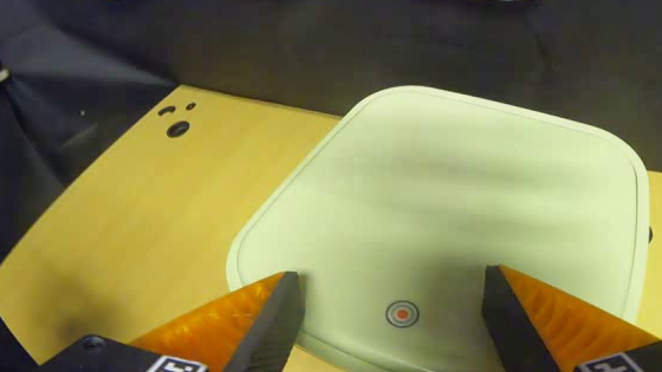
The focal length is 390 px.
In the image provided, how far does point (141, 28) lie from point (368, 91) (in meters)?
0.456

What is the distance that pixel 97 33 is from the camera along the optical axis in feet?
2.041

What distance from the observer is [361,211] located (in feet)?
0.666

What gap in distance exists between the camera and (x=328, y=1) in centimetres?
37.6

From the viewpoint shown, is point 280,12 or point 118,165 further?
point 118,165

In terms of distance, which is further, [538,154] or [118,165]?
[118,165]

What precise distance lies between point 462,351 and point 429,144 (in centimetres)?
14.0

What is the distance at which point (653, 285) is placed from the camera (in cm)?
34.4

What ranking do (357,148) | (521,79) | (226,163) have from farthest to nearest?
(226,163) > (521,79) > (357,148)

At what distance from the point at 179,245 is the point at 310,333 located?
1.440ft

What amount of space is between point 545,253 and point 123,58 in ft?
2.847

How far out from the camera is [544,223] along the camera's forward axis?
17.3cm

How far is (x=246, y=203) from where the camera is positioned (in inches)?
22.64

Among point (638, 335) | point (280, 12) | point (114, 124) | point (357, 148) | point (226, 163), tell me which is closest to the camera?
point (638, 335)

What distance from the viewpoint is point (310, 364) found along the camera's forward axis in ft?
1.270

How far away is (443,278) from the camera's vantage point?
0.168 metres

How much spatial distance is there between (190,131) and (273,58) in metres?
0.284

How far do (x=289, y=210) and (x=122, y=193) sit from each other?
0.565 meters

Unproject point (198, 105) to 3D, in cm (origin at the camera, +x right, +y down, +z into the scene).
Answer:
(-29.9, -18.8, 78.4)

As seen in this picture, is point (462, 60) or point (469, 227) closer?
point (469, 227)

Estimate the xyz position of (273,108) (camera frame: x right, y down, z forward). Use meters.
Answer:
(-0.116, -0.171, 0.732)

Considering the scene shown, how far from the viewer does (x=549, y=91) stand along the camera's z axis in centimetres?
37.0

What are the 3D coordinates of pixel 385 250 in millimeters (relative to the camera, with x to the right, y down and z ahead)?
(26, 37, 184)
